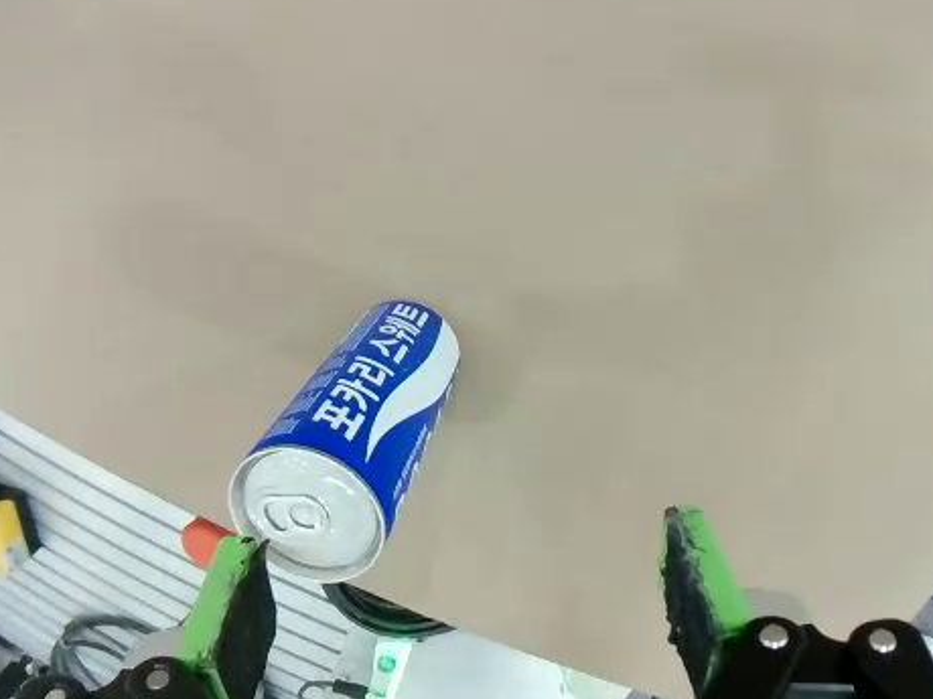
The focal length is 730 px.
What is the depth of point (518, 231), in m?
0.308
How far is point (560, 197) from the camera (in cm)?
29.9
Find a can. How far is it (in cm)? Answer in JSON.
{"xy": [351, 432], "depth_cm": 22.4}
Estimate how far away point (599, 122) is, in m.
0.284
